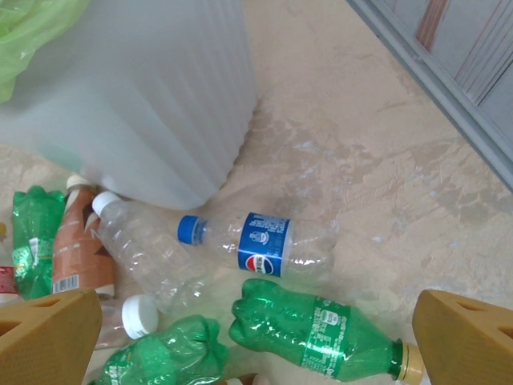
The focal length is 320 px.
Q: If the photo were rotated 360 degrees, which side would the crinkled green bag at [30, 23] end up on, right or left?
[A] right [B] left
A: B
Q: Should someone behind the camera, looking the same way, grab the crinkled green bag at [30, 23] with their right or left hand to avoid reaching across their body?
[A] right [B] left
A: B
